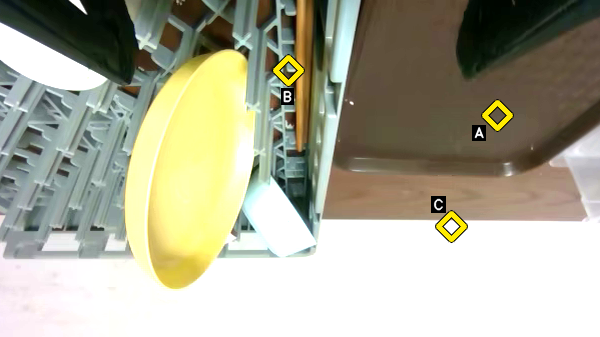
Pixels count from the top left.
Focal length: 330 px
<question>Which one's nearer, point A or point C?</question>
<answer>Point A is in front.</answer>
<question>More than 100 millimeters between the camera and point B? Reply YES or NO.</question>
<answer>YES</answer>
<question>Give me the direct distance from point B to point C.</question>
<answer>Somewhere around 496 millimeters.</answer>
